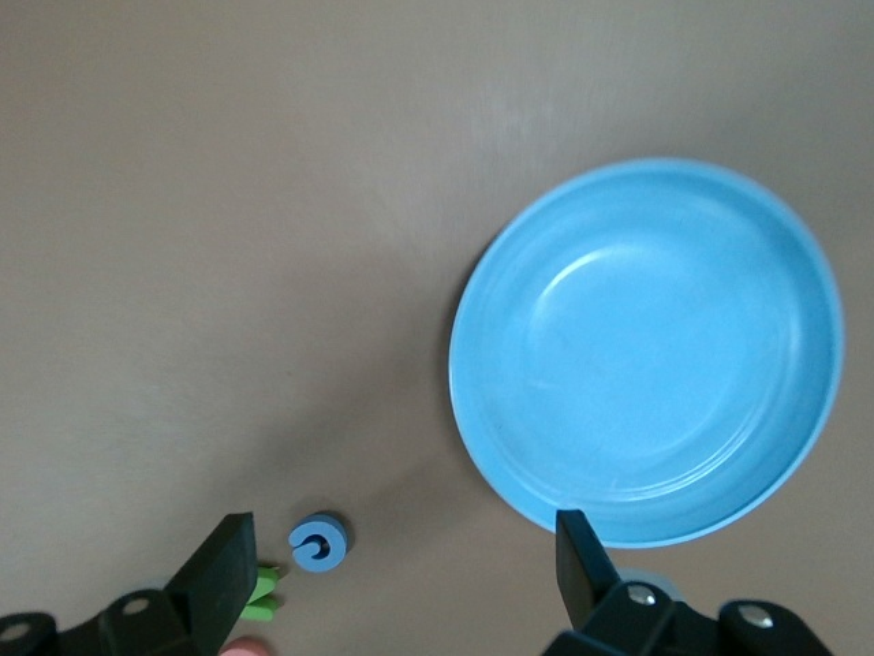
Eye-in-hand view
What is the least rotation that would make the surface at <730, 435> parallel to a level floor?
17°
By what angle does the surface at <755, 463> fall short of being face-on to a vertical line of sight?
37°
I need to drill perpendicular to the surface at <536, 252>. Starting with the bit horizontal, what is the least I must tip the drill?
78°
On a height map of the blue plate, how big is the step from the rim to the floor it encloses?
0.7 inches
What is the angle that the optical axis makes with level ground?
81°
